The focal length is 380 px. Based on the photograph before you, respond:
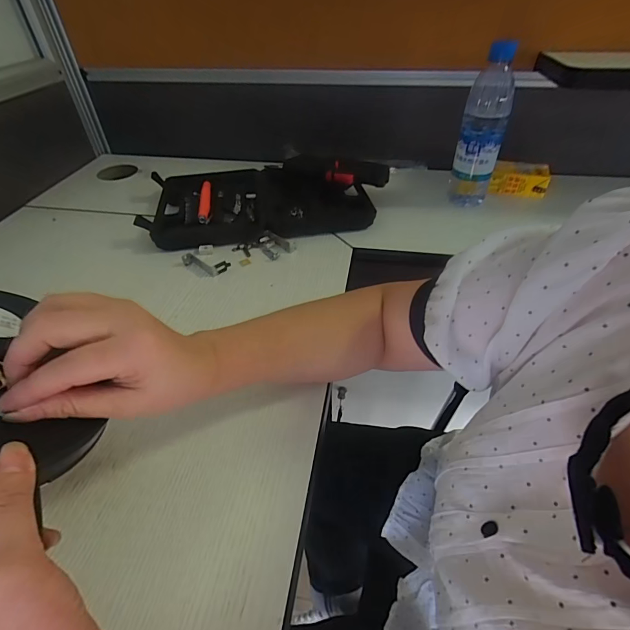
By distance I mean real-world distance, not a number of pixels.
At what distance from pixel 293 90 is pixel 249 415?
59.1 centimetres

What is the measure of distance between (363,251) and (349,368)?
244mm

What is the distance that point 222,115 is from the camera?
735 millimetres

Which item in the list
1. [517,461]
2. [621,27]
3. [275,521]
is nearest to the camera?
[517,461]

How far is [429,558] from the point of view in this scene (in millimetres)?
443

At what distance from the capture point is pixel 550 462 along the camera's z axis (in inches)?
9.08

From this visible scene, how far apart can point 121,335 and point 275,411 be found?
7.08 inches

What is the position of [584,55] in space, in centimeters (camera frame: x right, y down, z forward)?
(42.8, -41.1, 60.1)

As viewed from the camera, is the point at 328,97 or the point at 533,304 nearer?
the point at 533,304

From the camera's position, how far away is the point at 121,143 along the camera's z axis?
83.3cm

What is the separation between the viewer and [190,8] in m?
0.776

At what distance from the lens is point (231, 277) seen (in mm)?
512

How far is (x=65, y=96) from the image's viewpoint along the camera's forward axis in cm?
74.8

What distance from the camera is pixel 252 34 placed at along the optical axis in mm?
854

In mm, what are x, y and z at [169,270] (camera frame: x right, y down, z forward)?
(-204, -63, 533)

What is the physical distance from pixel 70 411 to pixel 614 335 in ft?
1.019

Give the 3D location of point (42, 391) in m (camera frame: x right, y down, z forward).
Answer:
(-0.145, 0.040, 0.201)

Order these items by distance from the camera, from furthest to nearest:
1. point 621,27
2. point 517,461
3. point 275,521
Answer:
point 621,27 > point 275,521 > point 517,461

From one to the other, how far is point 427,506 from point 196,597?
0.332 metres

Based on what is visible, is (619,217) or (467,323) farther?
(467,323)

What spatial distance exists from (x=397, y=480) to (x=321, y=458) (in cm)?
10.7

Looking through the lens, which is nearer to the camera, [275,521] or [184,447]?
[275,521]

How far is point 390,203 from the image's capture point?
645 mm
